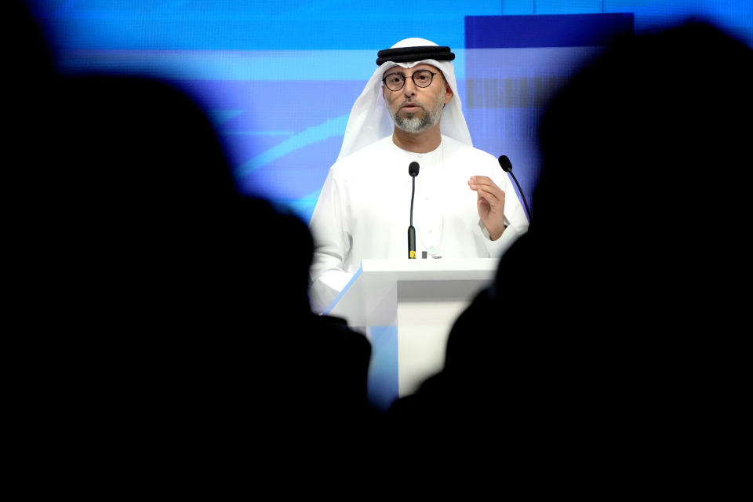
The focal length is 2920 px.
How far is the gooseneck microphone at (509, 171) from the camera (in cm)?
687.7
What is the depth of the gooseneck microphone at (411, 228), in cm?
682.1
